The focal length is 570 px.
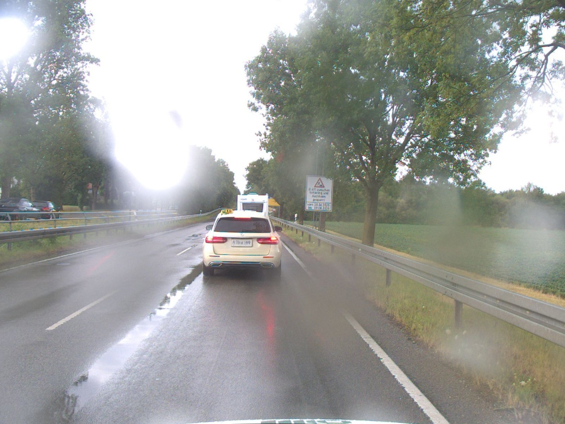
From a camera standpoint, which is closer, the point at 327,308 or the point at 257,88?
the point at 327,308

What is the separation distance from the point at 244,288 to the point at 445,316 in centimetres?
450

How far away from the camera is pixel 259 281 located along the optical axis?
40.7ft

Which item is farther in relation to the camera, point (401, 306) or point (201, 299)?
point (201, 299)

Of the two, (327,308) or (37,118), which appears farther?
(37,118)

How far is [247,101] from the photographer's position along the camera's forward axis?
1185 inches

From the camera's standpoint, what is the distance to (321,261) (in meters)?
17.2

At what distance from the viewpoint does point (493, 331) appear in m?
7.51

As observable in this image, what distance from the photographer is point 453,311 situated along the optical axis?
848cm

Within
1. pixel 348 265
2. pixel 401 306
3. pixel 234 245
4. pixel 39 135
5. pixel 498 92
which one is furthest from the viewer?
pixel 39 135

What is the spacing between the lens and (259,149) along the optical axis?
48085mm

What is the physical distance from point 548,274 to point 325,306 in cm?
2021

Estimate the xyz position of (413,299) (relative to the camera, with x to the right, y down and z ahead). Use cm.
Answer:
(222, 141, 973)

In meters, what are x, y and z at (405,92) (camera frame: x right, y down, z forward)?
(6.08, -5.59, 28.12)

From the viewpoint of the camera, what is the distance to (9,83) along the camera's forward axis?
186 feet

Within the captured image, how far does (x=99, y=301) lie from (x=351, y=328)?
4345 mm

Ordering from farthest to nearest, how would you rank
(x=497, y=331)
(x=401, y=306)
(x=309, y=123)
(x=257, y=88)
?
1. (x=257, y=88)
2. (x=309, y=123)
3. (x=401, y=306)
4. (x=497, y=331)

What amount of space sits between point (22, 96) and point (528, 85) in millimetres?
52107

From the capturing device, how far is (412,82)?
23530 millimetres

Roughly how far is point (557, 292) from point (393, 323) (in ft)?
53.6

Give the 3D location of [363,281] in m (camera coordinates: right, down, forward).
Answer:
(1.66, 1.35, 11.73)

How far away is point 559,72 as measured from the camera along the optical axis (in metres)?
13.1

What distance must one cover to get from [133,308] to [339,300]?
347 centimetres
